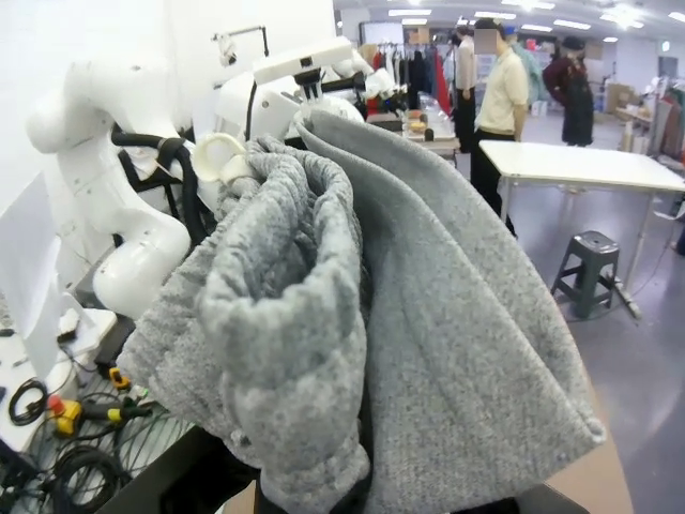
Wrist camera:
Is the point at (532, 33) nearer than 7 ft to the camera or not? Answer yes or no.
No
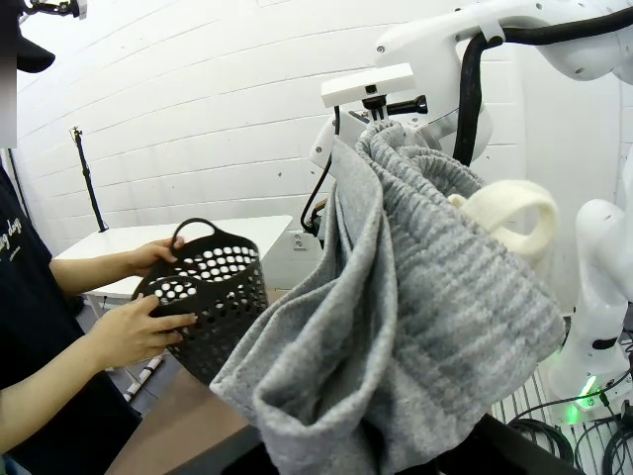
Is the point at (207, 218) nearer than 10 ft to the camera or not? Answer yes or no.
Yes
